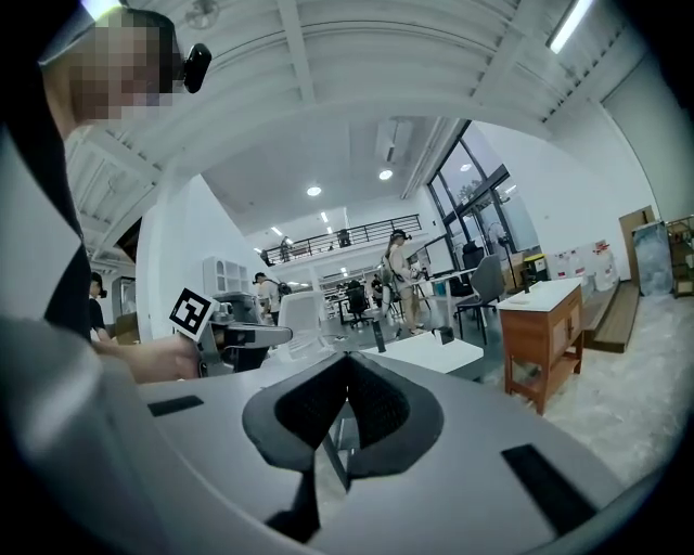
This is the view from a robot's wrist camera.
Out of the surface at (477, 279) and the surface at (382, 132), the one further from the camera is the surface at (382, 132).
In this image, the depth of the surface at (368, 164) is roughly 5.83 meters.
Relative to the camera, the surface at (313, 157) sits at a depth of 5.14 meters.
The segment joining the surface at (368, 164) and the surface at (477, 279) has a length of 6.32 meters.
